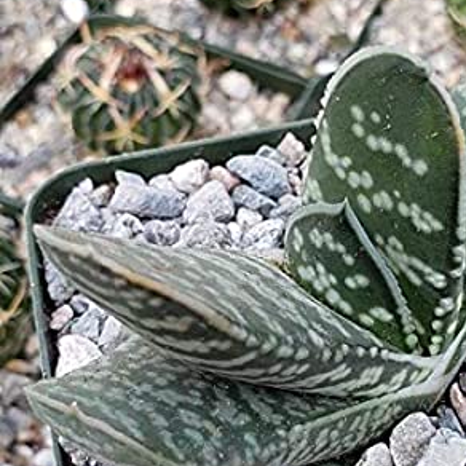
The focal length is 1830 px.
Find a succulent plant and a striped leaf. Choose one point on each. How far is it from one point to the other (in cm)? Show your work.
Succulent plant: at (350, 267), depth ≈ 24.9 cm
Striped leaf: at (203, 420), depth ≈ 23.6 cm
Gap across the image ≈ 2.7 cm
Depth gap = 24.9 - 23.6 = 1.3 cm
Distance = sqrt(gap across the image^2 + depth gap^2) = sqrt(2.7^2 + 1.3^2) = 3.0 cm
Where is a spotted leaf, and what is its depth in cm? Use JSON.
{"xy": [230, 316], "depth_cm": 22.0}
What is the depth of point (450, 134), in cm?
23.1
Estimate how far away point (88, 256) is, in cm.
21.1
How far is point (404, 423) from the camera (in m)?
0.263
